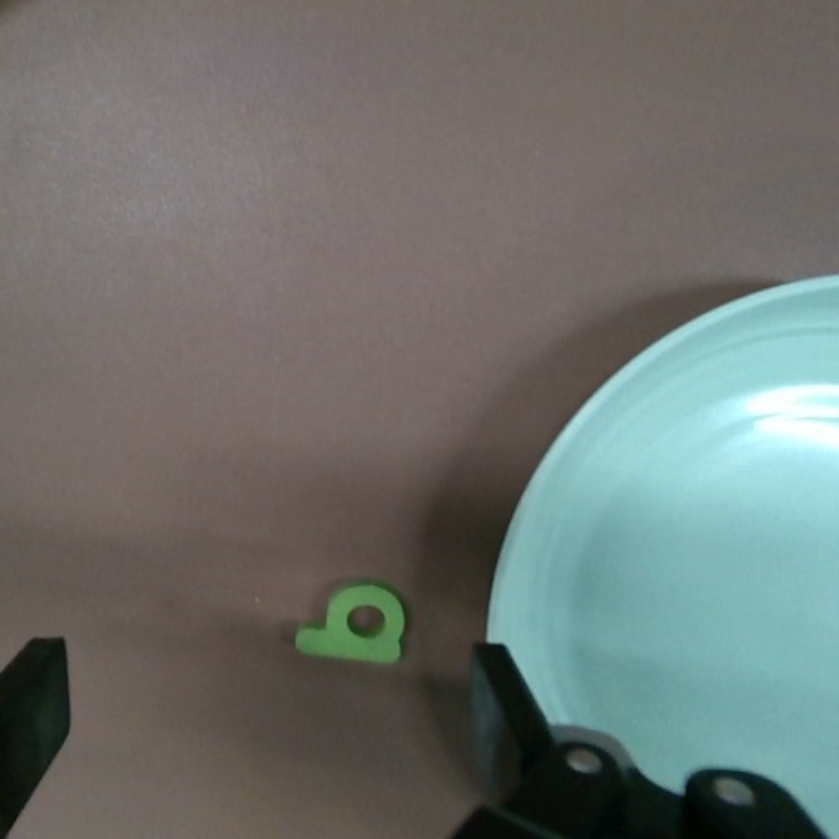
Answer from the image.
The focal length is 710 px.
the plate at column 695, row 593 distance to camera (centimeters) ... 21
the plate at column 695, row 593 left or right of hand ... right
